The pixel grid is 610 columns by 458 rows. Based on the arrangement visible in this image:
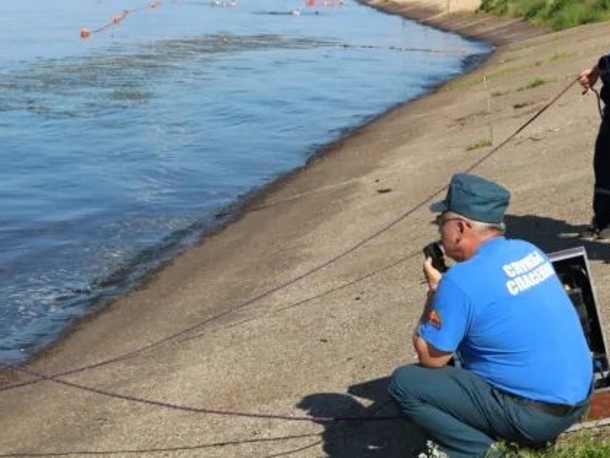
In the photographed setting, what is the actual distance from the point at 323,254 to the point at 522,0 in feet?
146

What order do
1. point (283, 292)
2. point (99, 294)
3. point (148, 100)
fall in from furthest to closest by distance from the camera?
point (148, 100) → point (99, 294) → point (283, 292)

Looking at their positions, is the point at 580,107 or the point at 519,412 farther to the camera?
the point at 580,107

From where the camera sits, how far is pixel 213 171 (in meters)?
19.1

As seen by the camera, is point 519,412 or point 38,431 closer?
point 519,412

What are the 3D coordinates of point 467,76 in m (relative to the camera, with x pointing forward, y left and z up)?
(29.56, -3.99, 3.76)

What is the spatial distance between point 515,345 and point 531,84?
16660 millimetres

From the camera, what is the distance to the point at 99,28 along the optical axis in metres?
59.5

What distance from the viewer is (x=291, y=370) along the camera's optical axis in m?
7.51

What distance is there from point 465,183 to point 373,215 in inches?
290

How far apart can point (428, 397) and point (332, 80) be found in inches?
1154

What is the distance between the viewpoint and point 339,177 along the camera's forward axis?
639 inches

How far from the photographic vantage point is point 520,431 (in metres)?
5.17

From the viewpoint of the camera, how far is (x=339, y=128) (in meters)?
24.1

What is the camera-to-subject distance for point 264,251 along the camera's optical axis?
12.0 m

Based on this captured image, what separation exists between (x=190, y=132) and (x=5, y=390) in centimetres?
1520

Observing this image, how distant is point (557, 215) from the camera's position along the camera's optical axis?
10097 mm

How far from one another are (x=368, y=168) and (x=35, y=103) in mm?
13984

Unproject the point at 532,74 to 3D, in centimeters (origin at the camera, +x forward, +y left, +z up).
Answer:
(2382, -450, 305)

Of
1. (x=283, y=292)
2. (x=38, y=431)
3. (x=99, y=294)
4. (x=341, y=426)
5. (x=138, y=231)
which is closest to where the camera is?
(x=341, y=426)

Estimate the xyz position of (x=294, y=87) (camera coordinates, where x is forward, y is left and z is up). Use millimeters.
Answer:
(32095, 272, 3789)

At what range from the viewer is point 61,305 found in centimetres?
1125

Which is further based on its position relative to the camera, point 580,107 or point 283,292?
point 580,107
